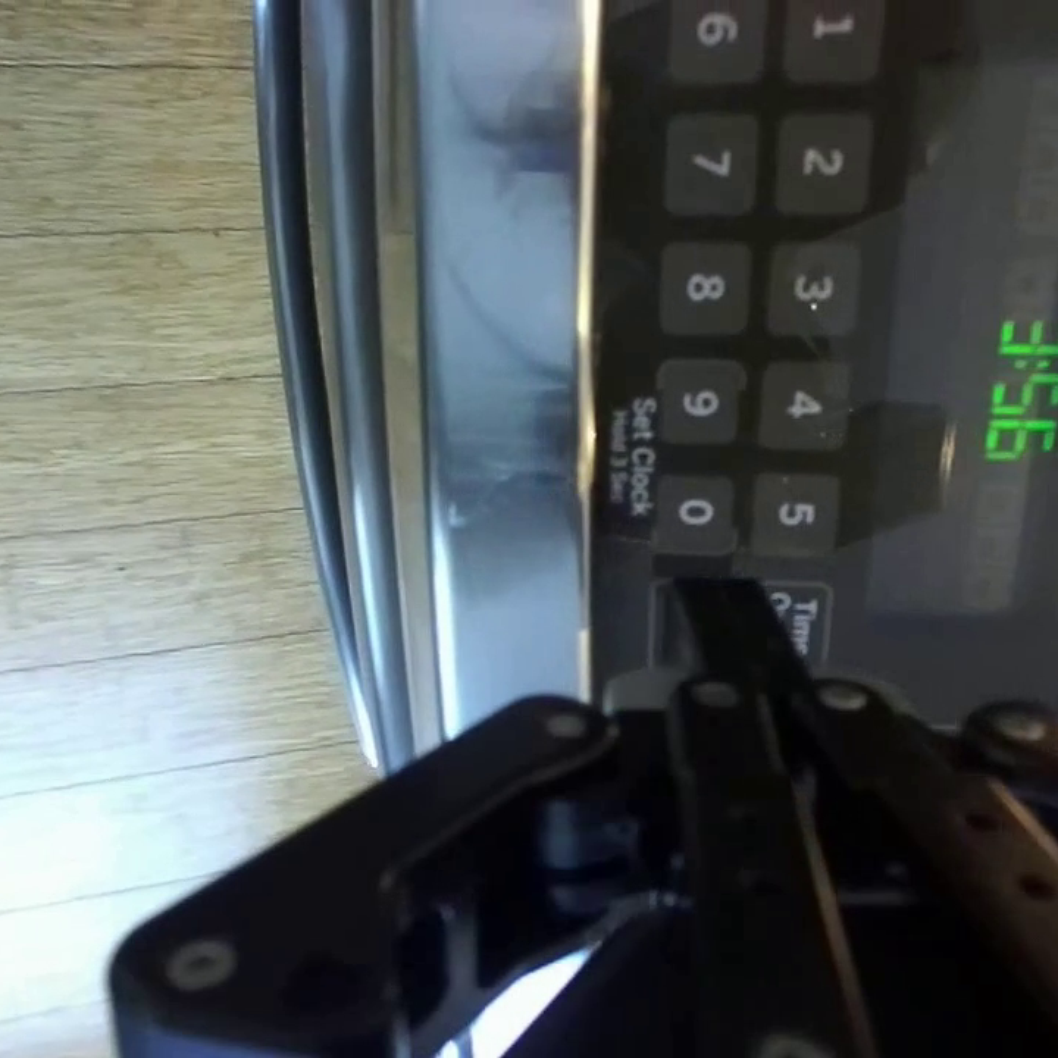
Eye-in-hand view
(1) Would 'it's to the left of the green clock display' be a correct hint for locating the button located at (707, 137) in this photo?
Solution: Yes
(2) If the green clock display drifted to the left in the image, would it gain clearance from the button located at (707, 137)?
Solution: No
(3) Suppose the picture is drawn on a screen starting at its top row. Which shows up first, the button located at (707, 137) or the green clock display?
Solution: The button
